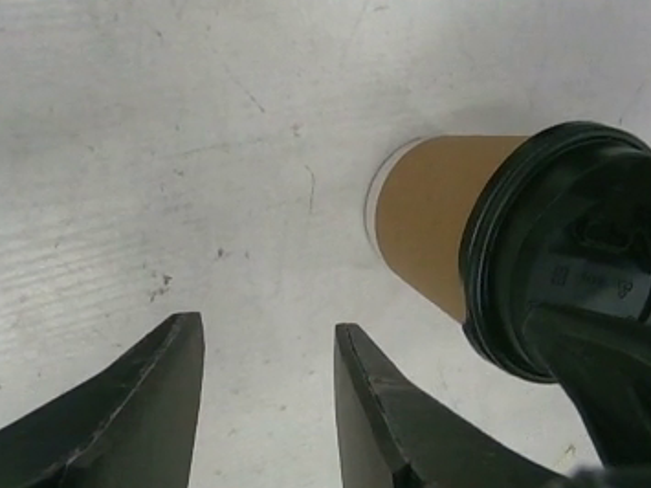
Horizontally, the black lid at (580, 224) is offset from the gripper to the right.
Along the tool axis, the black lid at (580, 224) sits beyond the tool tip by 66 mm.
